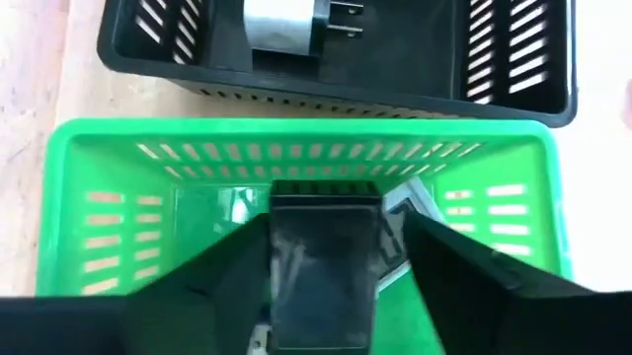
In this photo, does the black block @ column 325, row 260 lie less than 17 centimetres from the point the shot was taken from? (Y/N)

Y

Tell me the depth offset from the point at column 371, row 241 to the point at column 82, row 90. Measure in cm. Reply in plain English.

The distance from the camera to the point at column 82, row 90 minus the distance to the point at column 371, row 241 comes out to 5 centimetres.

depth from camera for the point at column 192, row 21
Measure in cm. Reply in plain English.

From the lens, the point at column 192, row 21 is about 14 centimetres away.

